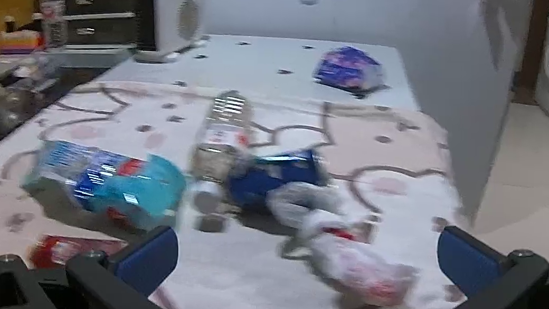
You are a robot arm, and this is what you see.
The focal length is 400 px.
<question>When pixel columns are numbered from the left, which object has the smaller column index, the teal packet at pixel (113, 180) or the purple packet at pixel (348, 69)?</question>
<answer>the teal packet</answer>
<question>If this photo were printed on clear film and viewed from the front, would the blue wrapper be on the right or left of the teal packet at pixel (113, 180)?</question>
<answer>right</answer>
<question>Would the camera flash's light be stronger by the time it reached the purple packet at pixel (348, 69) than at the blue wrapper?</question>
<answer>no</answer>
